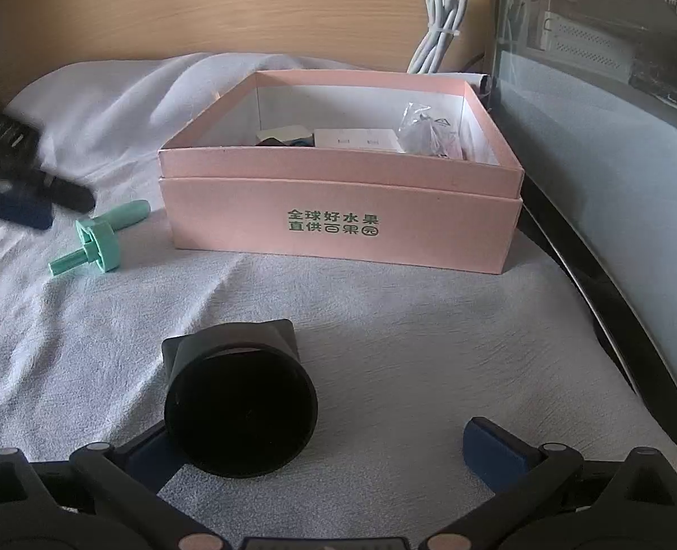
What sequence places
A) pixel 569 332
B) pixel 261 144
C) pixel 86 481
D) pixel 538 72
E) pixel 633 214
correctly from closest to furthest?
pixel 86 481
pixel 633 214
pixel 569 332
pixel 538 72
pixel 261 144

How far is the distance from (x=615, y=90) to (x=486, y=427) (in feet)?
0.606

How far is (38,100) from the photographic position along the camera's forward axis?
34.8 centimetres

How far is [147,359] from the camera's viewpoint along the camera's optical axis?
0.578 feet

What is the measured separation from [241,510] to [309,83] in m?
0.340

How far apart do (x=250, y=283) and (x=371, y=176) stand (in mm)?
83

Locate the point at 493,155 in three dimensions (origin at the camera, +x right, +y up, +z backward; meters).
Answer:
(0.098, 0.077, -0.250)

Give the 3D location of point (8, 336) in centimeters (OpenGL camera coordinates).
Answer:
(-18.6, -3.0, -18.3)

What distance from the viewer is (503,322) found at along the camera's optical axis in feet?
0.646

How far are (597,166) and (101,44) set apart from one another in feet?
1.656

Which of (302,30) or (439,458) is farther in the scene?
(302,30)

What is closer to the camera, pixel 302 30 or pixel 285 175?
pixel 285 175

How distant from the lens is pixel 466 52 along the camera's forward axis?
0.381m

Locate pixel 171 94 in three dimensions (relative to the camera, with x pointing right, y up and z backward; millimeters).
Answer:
(-164, 185, -374)

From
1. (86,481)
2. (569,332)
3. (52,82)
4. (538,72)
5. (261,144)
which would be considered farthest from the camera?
(52,82)

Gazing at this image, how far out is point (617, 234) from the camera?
18.0 cm

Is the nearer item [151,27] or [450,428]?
[450,428]

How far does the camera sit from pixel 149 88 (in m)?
0.370

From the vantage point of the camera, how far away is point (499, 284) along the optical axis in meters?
0.220

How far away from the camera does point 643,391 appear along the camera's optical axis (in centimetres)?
14.2

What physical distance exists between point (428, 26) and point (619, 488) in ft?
1.375

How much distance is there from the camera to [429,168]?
0.199m

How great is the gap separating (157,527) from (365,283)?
0.176 m
